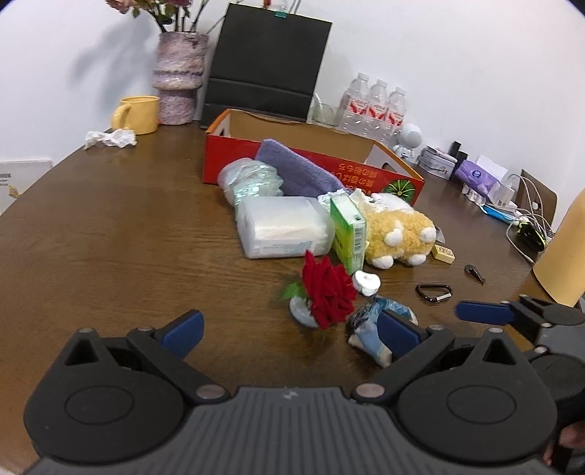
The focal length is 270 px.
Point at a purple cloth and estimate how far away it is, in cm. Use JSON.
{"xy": [296, 172], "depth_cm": 31.3}
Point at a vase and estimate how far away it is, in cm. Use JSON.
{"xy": [177, 77], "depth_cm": 50.7}
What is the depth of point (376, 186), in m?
0.381
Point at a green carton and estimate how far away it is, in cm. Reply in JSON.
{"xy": [347, 230], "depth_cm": 23.7}
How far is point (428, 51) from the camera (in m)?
0.618
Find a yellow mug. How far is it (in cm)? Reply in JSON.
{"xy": [139, 113], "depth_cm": 46.5}
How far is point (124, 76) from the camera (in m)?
0.561
